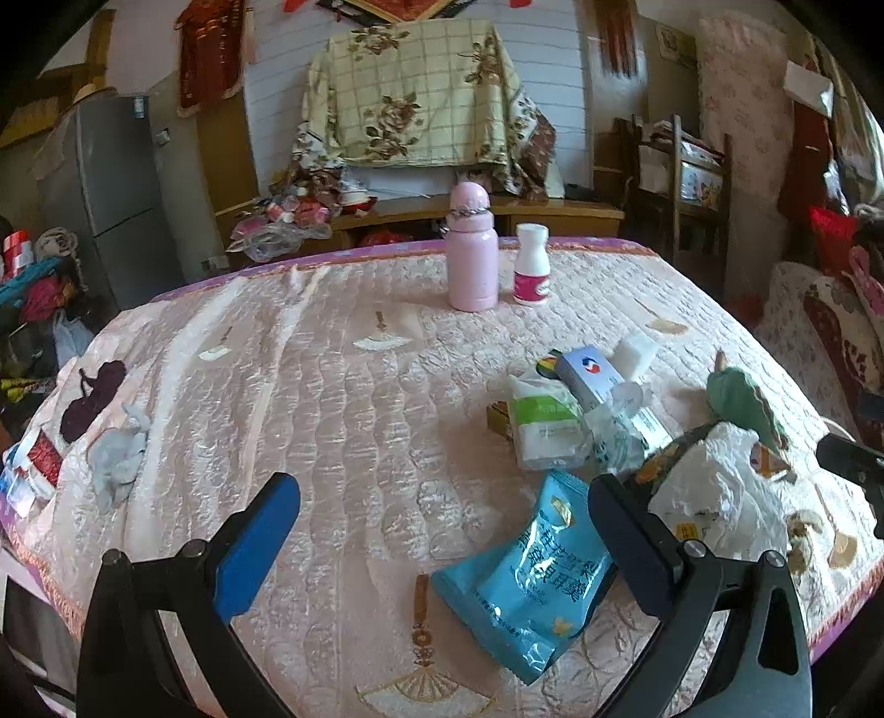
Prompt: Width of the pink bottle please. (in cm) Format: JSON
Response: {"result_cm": 6.5}

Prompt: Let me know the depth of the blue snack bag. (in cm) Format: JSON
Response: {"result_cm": 15.0}

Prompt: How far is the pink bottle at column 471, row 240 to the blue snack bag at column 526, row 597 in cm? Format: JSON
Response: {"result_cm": 36.9}

